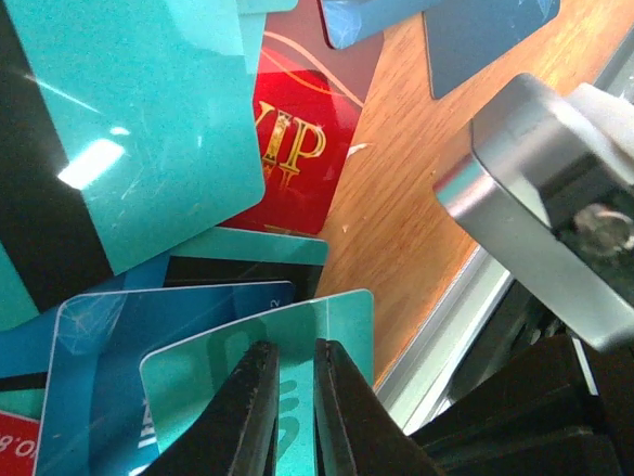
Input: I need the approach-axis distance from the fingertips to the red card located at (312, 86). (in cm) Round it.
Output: around 3 centimetres
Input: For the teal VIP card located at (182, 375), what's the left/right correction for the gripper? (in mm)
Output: left by 23 millimetres
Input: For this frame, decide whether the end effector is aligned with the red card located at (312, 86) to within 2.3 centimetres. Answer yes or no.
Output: no
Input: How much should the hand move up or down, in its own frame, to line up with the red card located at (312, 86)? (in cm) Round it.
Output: up by 6 centimetres
